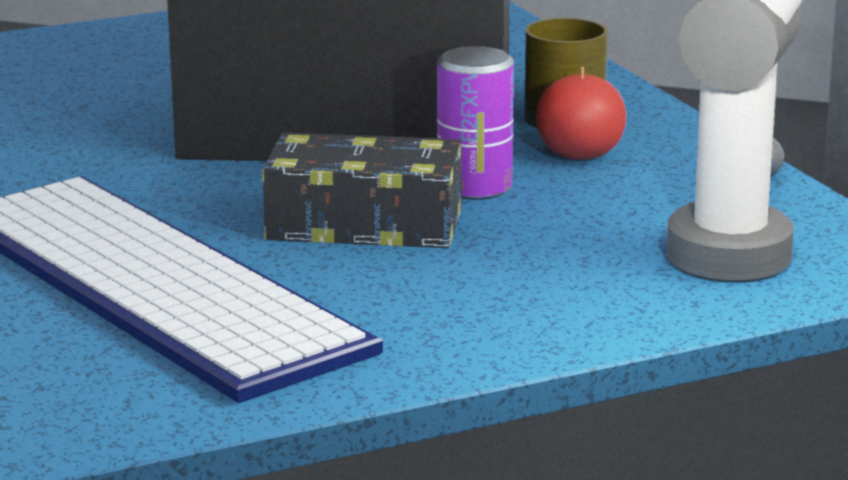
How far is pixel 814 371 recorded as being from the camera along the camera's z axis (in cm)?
371.4

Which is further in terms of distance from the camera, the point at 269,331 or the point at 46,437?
the point at 269,331

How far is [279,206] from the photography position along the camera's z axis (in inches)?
71.81

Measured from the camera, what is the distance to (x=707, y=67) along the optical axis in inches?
66.83

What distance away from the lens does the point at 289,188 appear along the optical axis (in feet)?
5.96

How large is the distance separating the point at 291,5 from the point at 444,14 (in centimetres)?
13.6

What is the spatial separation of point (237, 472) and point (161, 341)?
0.510 feet

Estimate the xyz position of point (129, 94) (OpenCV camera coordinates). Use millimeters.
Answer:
(-293, -145, 2185)

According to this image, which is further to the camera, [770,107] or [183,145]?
[183,145]

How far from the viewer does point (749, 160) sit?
173.3 centimetres

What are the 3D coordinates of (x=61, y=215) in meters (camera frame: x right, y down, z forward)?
(-0.305, -0.021, 1.846)

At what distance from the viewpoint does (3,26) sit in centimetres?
554.6

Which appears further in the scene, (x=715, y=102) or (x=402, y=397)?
(x=715, y=102)

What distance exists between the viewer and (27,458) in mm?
1488

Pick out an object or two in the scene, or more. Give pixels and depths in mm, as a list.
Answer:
- keyboard [176,291]: 1701 mm

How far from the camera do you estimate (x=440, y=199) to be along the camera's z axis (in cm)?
180.3

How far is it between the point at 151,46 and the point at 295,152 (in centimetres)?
53.0

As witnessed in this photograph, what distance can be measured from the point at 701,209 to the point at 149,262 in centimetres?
44.4
